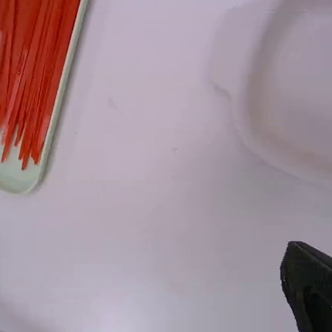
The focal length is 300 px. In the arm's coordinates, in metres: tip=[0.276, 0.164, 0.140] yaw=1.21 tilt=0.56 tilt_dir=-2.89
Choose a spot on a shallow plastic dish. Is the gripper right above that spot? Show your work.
Shallow plastic dish: pixel (319, 102)
Where the gripper would land: (208, 190)
Offset right in the image ~ 0.085 m
Offset up in the image ~ 0.070 m
Image right, in the arm's axes = (cos(yaw), sin(yaw)) = (cos(1.21), sin(1.21)) = (0.353, 0.936)
Image up, in the arm's axes = (-sin(yaw), cos(yaw)) = (-0.936, 0.353)
Move = offset right * image right + offset up * image up = 0.085 * (0.353, 0.936) + 0.070 * (-0.936, 0.353) = (-0.036, 0.104) m
New position = tip + move = (0.276, 0.164) + (-0.036, 0.104) = (0.240, 0.268) m
Length of the move = sqrt((-0.036)**2 + 0.104**2) = 0.110 m
Lined up (within 0.02 m)? 0.110 >= 0.02, so no
